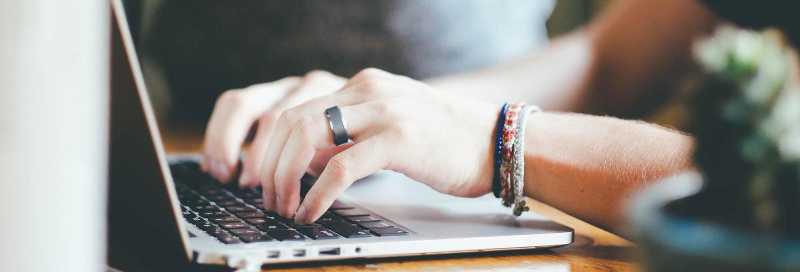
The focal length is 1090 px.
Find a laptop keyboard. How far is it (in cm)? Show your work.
Position in the image: (260, 222)
Endpoints: (179, 199), (407, 234)
Size in pixels = sqrt((407 - 179)^2 + (234 - 199)^2) = 231 px
True size: about 13.9 cm
Depth = focal length * true size / size in pixels = 1090 * 13.9 / 231 = 65.6 cm
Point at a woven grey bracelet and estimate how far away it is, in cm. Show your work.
Position in the image: (520, 160)
Endpoints: (517, 215), (526, 106)
Size in pixels = sqrt((526 - 517)^2 + (215 - 106)^2) = 109 px
True size: about 7.0 cm
Depth = focal length * true size / size in pixels = 1090 * 7.0 / 109 = 70.0 cm
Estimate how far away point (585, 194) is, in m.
0.67
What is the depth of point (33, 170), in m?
0.44
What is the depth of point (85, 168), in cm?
45.0
